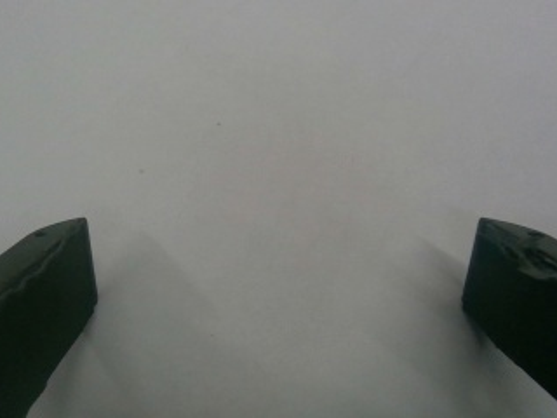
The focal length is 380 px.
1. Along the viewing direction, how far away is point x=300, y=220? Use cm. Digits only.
12.1
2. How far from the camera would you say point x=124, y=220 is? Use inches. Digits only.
4.6
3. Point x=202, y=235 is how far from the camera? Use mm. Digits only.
116
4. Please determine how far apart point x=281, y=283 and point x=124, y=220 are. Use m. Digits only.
0.053
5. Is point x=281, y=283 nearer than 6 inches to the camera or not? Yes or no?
yes
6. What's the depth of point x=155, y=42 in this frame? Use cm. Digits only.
14.7
